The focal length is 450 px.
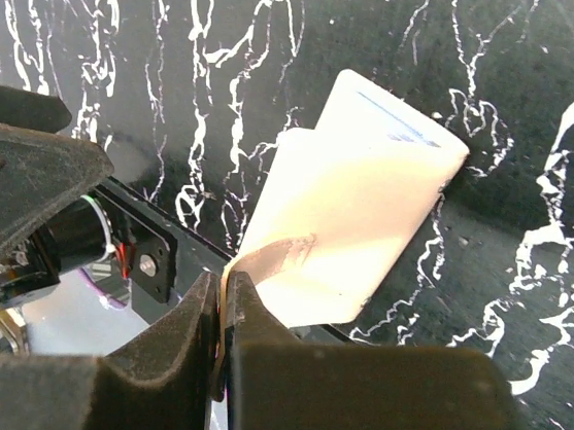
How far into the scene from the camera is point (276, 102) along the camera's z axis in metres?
0.252

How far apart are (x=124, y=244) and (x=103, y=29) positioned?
0.587ft

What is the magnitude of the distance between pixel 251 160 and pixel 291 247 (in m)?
0.121

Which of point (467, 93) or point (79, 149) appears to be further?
point (467, 93)

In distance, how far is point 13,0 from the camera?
0.399 m

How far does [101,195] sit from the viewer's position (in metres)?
0.392

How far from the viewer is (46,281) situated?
0.335 m

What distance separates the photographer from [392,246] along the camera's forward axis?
0.207 metres

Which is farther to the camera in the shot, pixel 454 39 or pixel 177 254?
pixel 177 254

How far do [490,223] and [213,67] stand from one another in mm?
178

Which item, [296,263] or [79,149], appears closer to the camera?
[79,149]

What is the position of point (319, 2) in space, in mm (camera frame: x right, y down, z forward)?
(15, -102, 219)

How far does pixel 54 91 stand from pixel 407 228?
0.358m

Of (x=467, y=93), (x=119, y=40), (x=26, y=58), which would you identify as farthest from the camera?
(x=26, y=58)

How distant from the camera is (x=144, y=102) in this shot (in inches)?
12.75

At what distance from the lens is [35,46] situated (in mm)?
400

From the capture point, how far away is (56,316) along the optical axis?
1.897ft

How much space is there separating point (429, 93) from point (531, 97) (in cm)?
3.9

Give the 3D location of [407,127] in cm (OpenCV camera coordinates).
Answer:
(5.4, -3.9, 20.8)

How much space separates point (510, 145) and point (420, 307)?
9.0 centimetres

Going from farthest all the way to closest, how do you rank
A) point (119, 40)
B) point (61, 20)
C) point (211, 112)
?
point (61, 20) > point (119, 40) > point (211, 112)

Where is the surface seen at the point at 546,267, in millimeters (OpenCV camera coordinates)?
(107, 22, 193)

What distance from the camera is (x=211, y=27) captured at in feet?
0.867
